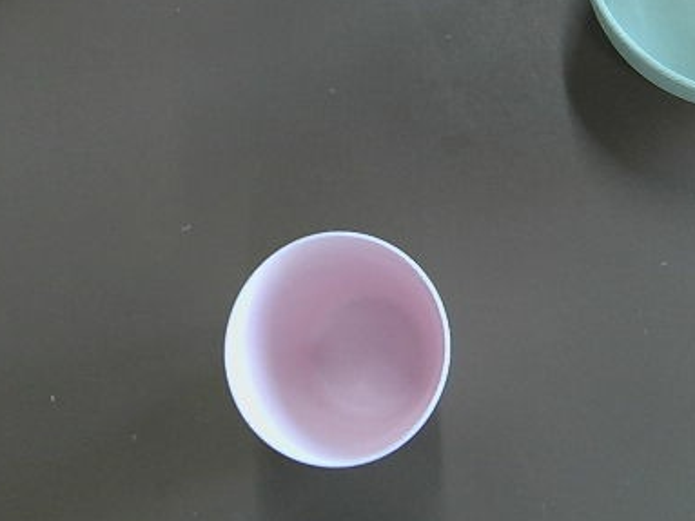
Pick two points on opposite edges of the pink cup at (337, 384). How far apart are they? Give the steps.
Physical size ≈ 7.7 cm
Opposite edges: (337, 231), (337, 467)
Size in the image = 467 - 231 = 236 px
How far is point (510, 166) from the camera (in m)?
0.37
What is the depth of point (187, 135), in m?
0.39
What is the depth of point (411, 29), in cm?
38.8
